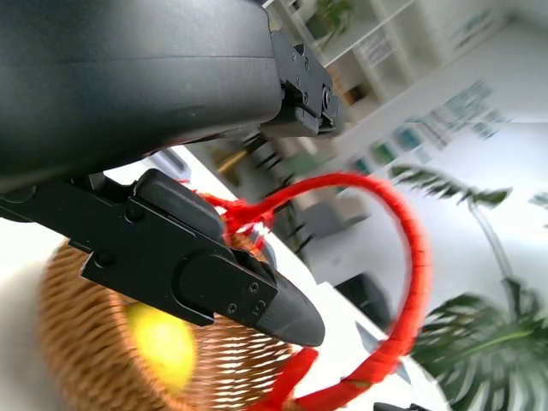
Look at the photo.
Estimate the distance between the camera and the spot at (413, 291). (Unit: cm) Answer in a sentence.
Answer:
Judging by eye, the spot at (413, 291) is 15 centimeters from the camera.
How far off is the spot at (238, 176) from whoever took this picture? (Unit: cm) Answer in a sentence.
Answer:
Measured from the camera, the spot at (238, 176) is 307 centimeters away.
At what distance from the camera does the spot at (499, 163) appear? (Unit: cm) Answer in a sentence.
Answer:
The spot at (499, 163) sits 277 centimeters from the camera.
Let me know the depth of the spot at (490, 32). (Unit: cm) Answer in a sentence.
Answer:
From the viewpoint of this photo, the spot at (490, 32) is 351 centimeters away.
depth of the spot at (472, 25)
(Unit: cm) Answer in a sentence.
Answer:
Looking through the camera, the spot at (472, 25) is about 344 centimeters away.
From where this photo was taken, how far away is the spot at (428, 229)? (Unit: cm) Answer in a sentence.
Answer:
The estimated depth of the spot at (428, 229) from the camera is 283 centimeters.
